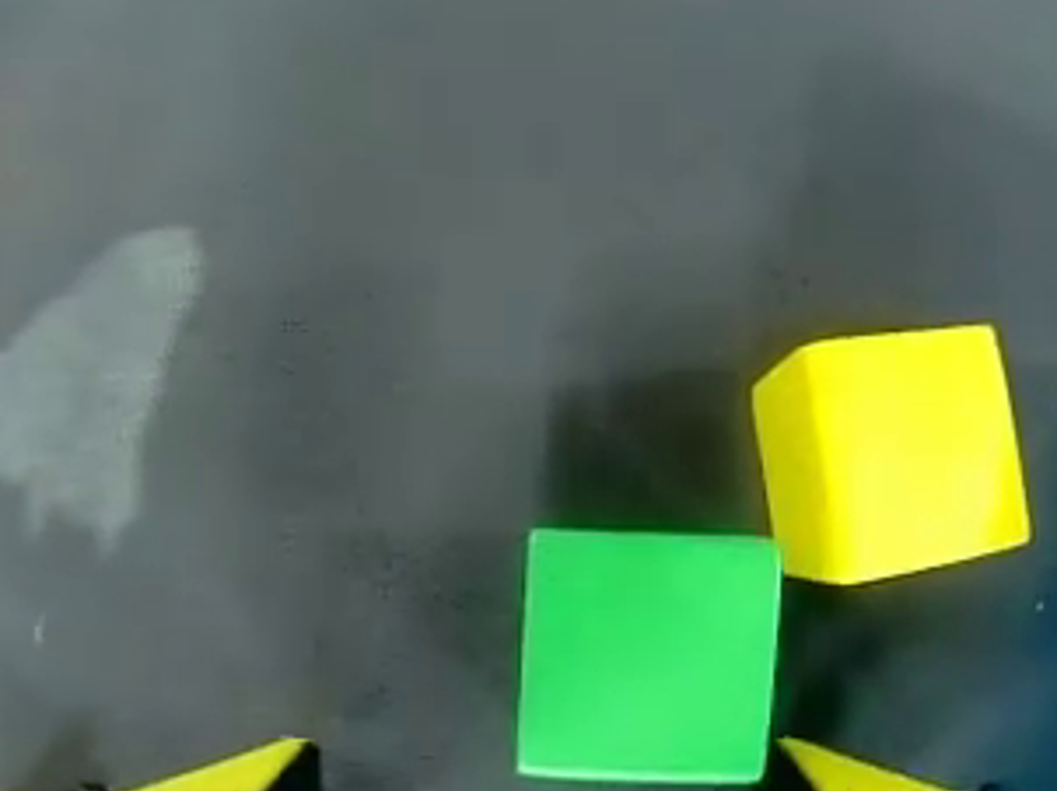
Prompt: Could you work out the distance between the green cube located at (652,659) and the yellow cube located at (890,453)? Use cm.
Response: about 3.7 centimeters

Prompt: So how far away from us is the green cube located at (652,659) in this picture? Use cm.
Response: about 8.0 centimeters

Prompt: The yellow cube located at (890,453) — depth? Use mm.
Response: about 82 millimeters

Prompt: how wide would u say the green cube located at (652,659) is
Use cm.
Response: about 2.9 centimeters

